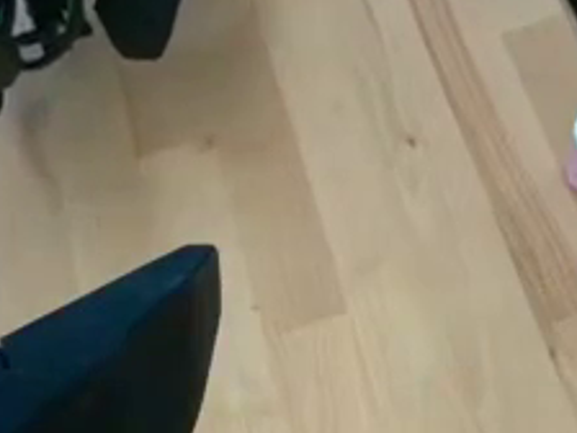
(1) If you stretched a string from the point at column 382, row 194 straight to the point at column 354, row 387, how long would it be? Use m.
Solution: 0.110 metres
(2) What's the camera depth reading for the point at column 434, row 153? Use m.
Solution: 0.482 metres
(3) Give me the range from the camera to the point at column 418, row 264. Use m.
Solution: 0.460 metres
